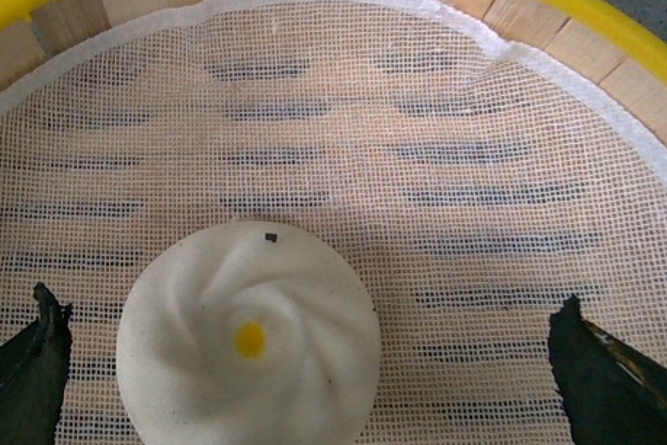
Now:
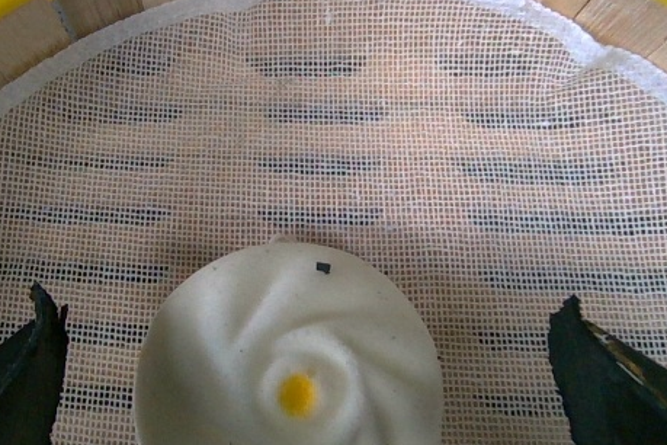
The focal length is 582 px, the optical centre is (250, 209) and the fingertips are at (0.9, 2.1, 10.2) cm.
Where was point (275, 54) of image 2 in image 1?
[229, 61]
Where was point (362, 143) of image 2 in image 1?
[309, 135]
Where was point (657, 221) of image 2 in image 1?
[564, 190]
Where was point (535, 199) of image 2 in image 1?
[461, 177]
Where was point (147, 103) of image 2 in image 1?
[118, 110]
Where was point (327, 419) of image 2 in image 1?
[276, 358]
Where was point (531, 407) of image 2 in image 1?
[462, 354]
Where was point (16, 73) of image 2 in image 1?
[0, 87]
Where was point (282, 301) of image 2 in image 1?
[237, 266]
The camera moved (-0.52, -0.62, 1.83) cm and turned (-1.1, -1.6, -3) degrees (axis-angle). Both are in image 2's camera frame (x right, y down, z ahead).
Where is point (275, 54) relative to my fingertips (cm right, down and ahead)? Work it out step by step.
Match in image 1: (229, 61)
Lens distortion: small
Without the rotation = (229, 61) rotated by (1.1, 1.6, 3) degrees = (253, 49)
Parallax in x = 253 - 275 = -22 px
Pixels from centre = 253 - 250 = 3 px
Depth = (focal length · move right - pixels from centre · move ahead) / parallax = (582 · (-0.52) - 3 · 1.83) / (-22) = (-302.64 - 5.49) / (-22) = -308.13 / (-22) = 14.0 cm
Right of the camera = (x - centre x) · depth / focal length = (275 - 250) · 14.0 / 582 = 0.6 cm
Down from the camera = (y - centre y) · depth / focal length = (54 - 209) · 14.0 / 582 = -3.7 cm
From the fingertips = (right, down, depth) - fingertips = (0.6, -3.7, 14.0) - (0.9, 2.1, 10.2) = (-0.3, -5.8, 3.8) cm
Between the fingers? no
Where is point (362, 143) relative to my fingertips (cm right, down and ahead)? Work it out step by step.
Match in image 1: (309, 135)
Lens distortion: small
Without the rotation = (309, 135) rotated by (1.1, 1.6, 3) degrees = (330, 127)
Parallax in x = 330 - 362 = -32 px
Pixels from centre = 330 - 250 = 80 px
Depth = (focal length · move right - pixels from centre · move ahead) / parallax = (582 · (-0.52) - 80 · 1.83) / (-32) = (-302.64 - 146.4) / (-32) = -449.04 / (-32) = 14.0 cm
Right of the camera = (x - centre x) · depth / focal length = (362 - 250) · 14.0 / 582 = 2.7 cm
Down from the camera = (y - centre y) · depth / focal length = (143 - 209) · 14.0 / 582 = -1.6 cm
From the fingertips = (right, down, depth) - fingertips = (2.7, -1.6, 14.0) - (0.9, 2.1, 10.2) = (1.8, -3.7, 3.8) cm
Between the fingers? no
